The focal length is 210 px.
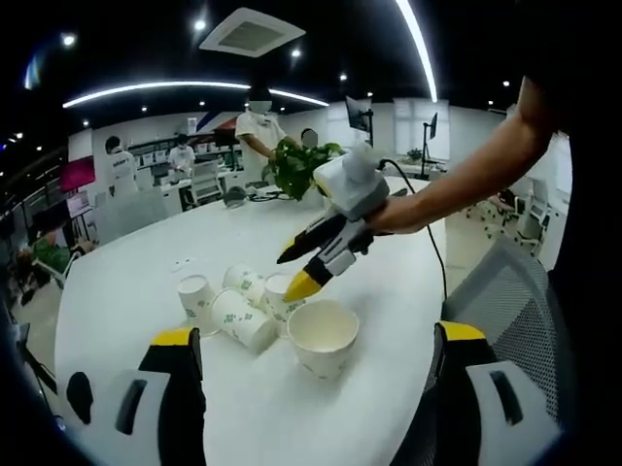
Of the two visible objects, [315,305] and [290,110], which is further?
[290,110]

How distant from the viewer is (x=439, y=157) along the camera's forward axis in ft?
14.597

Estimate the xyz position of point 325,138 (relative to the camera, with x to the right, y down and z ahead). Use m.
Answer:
(0.265, -2.772, 5.607)

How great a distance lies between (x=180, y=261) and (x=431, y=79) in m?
4.540

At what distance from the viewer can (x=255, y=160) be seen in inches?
57.46

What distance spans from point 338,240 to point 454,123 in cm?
590.9

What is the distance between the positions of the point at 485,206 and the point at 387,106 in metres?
3.783

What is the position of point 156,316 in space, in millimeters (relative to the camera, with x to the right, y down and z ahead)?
(-319, 168, 295)

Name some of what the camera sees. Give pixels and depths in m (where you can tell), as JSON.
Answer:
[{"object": "round white table", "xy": [136, 262]}, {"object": "potted plant", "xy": [301, 164], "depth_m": 0.759}, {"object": "mesh chair", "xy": [505, 291]}]

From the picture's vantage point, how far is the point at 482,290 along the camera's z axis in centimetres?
24.8

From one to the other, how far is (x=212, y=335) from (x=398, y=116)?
239.52 inches

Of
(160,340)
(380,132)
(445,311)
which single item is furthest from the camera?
(380,132)

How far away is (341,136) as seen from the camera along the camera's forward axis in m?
5.362

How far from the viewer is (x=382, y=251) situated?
20.58 inches

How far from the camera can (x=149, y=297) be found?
34.1 cm

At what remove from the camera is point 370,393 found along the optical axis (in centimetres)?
18.9

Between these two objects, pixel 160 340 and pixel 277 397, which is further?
pixel 277 397

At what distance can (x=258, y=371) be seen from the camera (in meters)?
0.225
